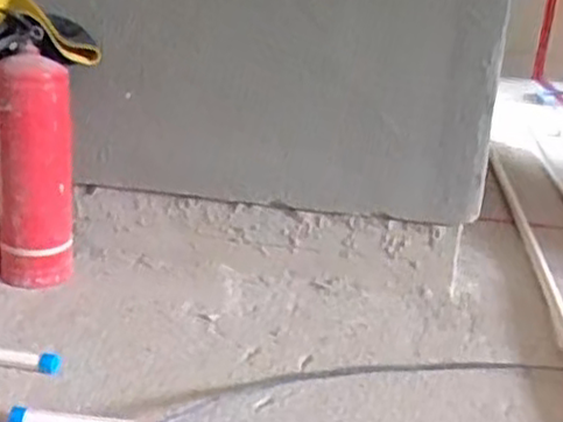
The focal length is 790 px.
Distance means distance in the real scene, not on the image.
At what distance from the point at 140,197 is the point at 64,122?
0.223 m

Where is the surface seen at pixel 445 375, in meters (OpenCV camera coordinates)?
(0.247, 0.248, 1.205)

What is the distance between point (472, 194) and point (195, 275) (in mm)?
523

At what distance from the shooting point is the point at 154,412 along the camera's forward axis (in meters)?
1.071

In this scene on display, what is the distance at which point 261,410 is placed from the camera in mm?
1090

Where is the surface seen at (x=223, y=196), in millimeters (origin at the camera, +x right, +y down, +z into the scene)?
(-111, -28, 1505)

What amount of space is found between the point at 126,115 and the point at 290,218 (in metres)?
0.354

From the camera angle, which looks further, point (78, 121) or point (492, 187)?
point (492, 187)

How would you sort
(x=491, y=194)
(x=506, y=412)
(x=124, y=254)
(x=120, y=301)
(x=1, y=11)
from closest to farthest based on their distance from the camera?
(x=506, y=412) < (x=1, y=11) < (x=120, y=301) < (x=124, y=254) < (x=491, y=194)

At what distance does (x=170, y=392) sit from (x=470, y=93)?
68.3 cm

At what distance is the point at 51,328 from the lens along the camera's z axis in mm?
1262

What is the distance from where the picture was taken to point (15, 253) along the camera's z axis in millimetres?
1390

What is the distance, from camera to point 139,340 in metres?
1.254

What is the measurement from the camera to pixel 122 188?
150.1 centimetres

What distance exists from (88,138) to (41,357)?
1.553 ft

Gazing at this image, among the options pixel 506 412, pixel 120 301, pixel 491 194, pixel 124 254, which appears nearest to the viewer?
pixel 506 412

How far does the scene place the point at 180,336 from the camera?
4.160ft

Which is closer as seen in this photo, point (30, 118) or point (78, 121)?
point (30, 118)

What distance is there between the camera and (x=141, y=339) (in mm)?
1258

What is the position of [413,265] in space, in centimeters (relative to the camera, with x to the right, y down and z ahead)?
(24.6, 10.1, 149.5)

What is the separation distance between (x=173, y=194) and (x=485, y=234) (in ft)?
2.629

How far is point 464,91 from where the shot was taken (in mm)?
1321

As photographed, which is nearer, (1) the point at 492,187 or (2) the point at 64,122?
(2) the point at 64,122
